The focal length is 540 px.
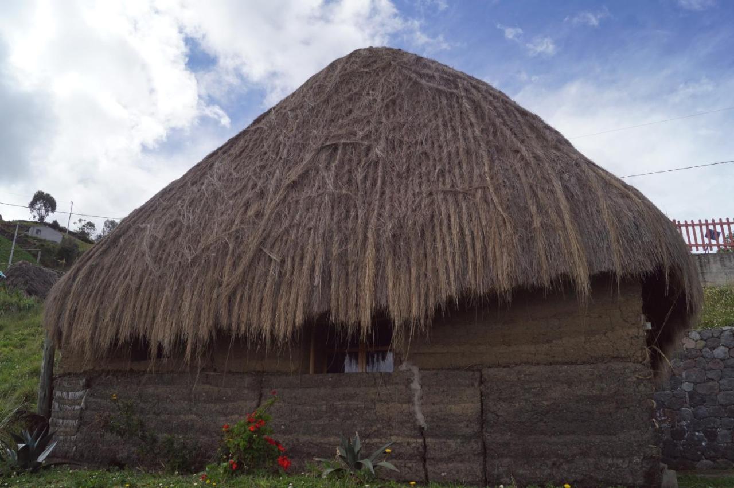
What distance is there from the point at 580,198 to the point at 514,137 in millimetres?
1178

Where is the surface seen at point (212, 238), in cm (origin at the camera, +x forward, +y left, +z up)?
(600, 171, 6)

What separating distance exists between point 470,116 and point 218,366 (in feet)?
12.8

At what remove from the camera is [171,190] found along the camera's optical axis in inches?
293

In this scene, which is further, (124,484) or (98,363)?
(98,363)

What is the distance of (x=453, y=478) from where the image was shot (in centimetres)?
466

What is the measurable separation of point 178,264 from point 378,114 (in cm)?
296

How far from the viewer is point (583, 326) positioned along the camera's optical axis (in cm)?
466

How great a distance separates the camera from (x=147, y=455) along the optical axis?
5.68 meters

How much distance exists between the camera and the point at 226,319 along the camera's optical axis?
5270 mm

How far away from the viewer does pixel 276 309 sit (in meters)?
5.09

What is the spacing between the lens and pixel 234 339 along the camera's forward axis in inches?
225

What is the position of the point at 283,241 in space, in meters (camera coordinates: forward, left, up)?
(5.56, 0.86, 0.02)

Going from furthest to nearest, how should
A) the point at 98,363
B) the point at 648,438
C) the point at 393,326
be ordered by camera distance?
1. the point at 98,363
2. the point at 393,326
3. the point at 648,438

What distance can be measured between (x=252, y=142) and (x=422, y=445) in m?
4.55

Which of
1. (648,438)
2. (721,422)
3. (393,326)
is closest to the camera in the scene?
(648,438)

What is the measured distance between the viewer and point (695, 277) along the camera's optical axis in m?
5.19

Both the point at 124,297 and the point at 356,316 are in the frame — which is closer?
the point at 356,316

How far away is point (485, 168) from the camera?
539cm

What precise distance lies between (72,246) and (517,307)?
112 feet

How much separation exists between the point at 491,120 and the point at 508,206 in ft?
4.97

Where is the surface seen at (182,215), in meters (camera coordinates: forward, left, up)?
(6.66, 2.26, 0.35)
